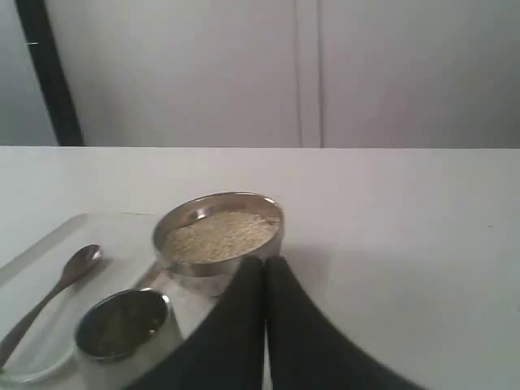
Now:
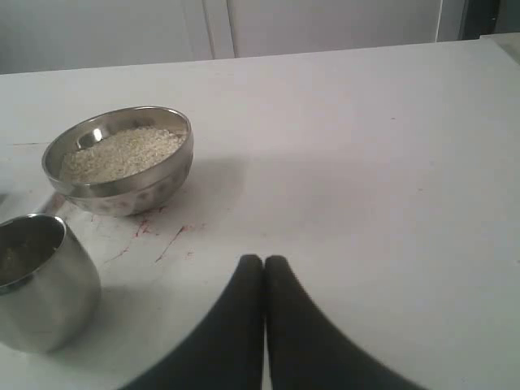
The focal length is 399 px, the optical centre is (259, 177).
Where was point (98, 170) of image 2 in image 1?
[195, 248]
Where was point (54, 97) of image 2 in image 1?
[161, 172]
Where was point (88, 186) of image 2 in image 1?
[186, 264]
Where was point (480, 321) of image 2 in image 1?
out of view
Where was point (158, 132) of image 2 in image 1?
[251, 217]
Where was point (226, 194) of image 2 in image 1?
[310, 286]
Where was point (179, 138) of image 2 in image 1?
[270, 225]
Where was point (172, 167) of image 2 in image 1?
[263, 255]
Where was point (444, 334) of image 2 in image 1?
out of view
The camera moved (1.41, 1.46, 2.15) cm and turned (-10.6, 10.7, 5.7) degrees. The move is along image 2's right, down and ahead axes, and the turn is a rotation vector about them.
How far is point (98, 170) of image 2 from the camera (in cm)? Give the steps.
Match in image 1: (195, 248)
Lens distortion: small
With the camera's turn undone = (195, 248) rotated by (10.6, -10.7, -5.7) degrees = (121, 185)
Disparity in x = 121 - 98 = 23 px
Pixels from centre = 121 - 259 = -138 px
Depth = (focal length · move right - pixels from centre · move ahead) / disparity = (399 · 1.41 - (-138) · 2.15) / 23 = (562.59 - (-296.7)) / 23 = 859.29 / 23 = 37.4 cm
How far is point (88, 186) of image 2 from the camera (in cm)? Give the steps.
Match in image 1: (186, 264)
Lens distortion: small
With the camera's turn undone = (186, 264) rotated by (10.6, -10.7, -5.7) degrees = (114, 202)
Disparity in x = 114 - 88 = 26 px
Pixels from centre = 114 - 259 = -145 px
Depth = (focal length · move right - pixels from centre · move ahead) / disparity = (399 · 1.41 - (-145) · 2.15) / 26 = (562.59 - (-311.75)) / 26 = 874.34 / 26 = 33.6 cm
